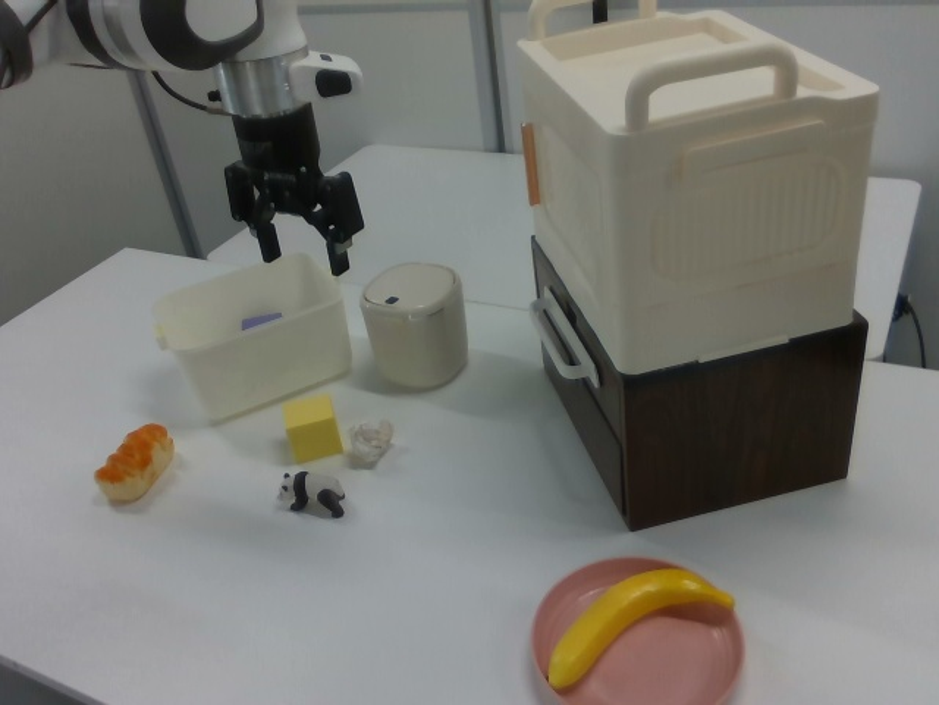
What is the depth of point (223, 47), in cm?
71.6
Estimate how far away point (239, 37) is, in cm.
72.4
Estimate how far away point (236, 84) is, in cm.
78.3
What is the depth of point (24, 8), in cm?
69.9
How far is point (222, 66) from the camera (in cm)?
78.1
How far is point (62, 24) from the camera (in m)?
0.721
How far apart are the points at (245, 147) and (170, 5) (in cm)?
17.2
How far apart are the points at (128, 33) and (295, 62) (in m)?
0.149
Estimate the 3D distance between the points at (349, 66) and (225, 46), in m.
0.128
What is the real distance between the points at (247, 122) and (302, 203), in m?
0.089
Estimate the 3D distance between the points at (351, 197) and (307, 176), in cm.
4.5
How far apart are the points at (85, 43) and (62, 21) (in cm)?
2.4
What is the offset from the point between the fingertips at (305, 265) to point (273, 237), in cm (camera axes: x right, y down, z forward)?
-3.6, -3.1, 1.4
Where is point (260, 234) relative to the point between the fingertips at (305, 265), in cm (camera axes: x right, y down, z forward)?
-4.6, -3.1, -0.4
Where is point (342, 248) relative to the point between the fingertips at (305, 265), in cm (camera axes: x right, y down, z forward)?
4.4, -1.2, -4.3
